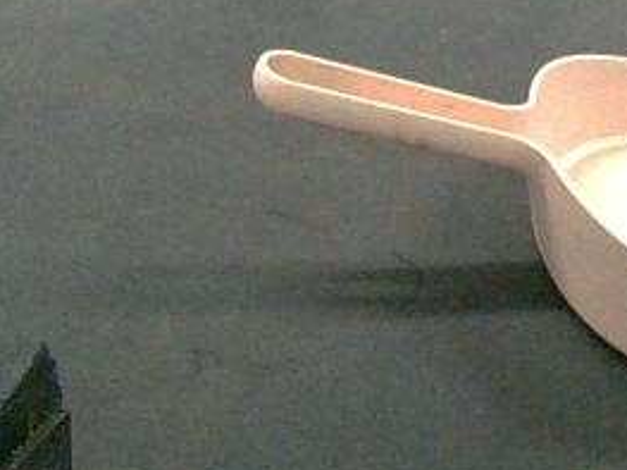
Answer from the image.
### Depth to the spot at pixel (x=313, y=153), please.
A) 0.11 metres
B) 0.52 metres
C) 0.24 metres
D) 0.05 metres
B

### Depth to the spot at pixel (x=5, y=325), please.
A) 0.26 metres
B) 0.17 metres
C) 0.42 metres
D) 0.10 metres
C

### Depth to the spot at pixel (x=153, y=363), please.
A) 0.11 metres
B) 0.40 metres
C) 0.74 metres
D) 0.21 metres
B

### Depth to the spot at pixel (x=125, y=184), please.
A) 0.50 metres
B) 0.86 metres
A

### Depth to the spot at pixel (x=344, y=459), please.
A) 2.10 metres
B) 0.64 metres
C) 0.36 metres
D) 1.16 metres
C

